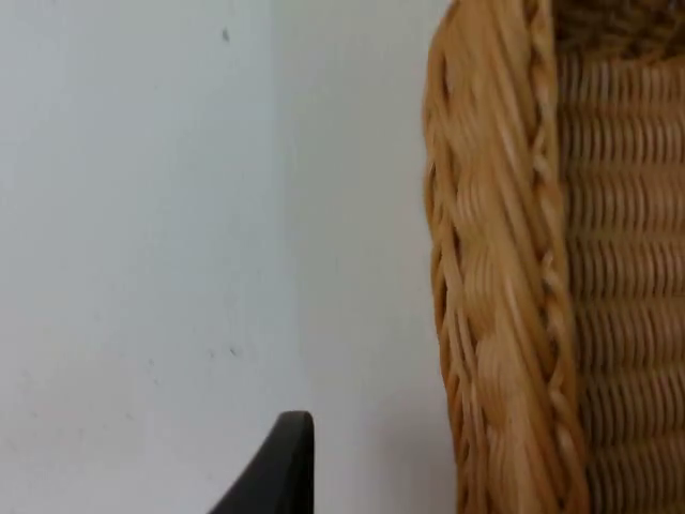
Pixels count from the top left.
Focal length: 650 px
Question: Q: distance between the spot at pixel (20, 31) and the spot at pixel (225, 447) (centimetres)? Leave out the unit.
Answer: 11.3

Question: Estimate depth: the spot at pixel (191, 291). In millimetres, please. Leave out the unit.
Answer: 170

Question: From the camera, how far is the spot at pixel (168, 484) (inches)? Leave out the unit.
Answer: 6.4

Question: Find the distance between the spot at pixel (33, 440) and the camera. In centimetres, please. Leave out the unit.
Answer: 15.1

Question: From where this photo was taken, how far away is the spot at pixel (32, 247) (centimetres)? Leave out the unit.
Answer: 15.6

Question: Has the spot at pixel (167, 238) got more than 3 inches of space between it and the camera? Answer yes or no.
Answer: yes

